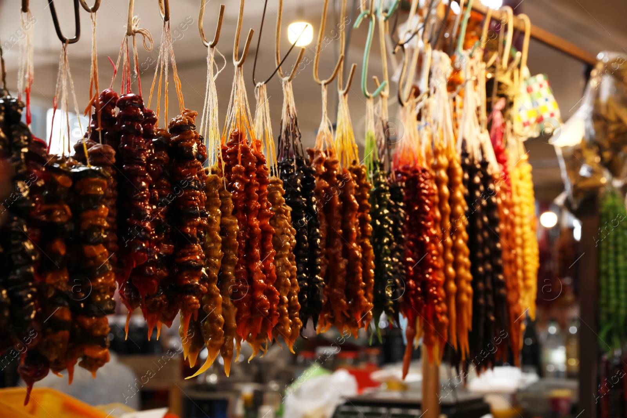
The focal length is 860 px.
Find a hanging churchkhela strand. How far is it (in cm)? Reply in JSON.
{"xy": [214, 229], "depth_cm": 84.3}
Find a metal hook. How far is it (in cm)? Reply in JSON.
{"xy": [368, 53], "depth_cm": 112.4}
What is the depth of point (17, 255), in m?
0.703
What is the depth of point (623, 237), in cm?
157.2
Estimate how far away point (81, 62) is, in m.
0.971
